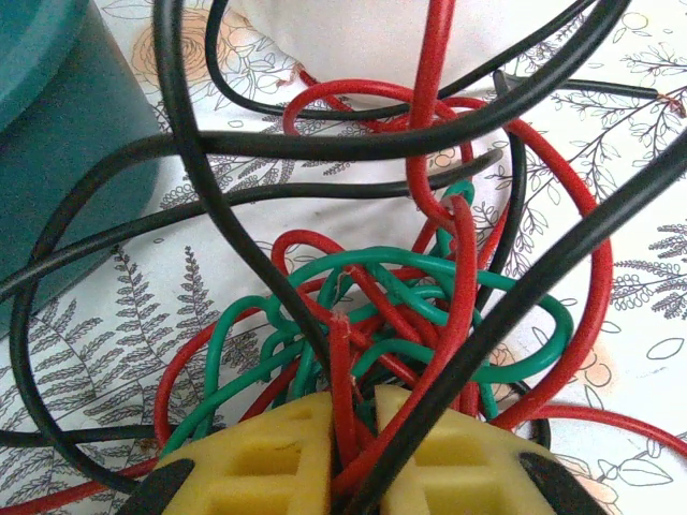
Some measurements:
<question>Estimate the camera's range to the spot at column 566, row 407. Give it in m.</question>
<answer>0.104 meters</answer>
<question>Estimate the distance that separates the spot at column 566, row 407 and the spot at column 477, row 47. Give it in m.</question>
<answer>0.125 meters</answer>
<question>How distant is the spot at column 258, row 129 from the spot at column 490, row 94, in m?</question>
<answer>0.082 meters</answer>
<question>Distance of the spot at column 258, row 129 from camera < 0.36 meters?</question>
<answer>Yes</answer>
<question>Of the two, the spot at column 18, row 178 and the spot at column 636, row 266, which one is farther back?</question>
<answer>The spot at column 636, row 266</answer>
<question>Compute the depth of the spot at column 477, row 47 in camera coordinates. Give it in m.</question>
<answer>0.152 meters</answer>
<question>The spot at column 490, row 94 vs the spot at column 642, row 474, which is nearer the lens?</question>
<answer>The spot at column 642, row 474</answer>
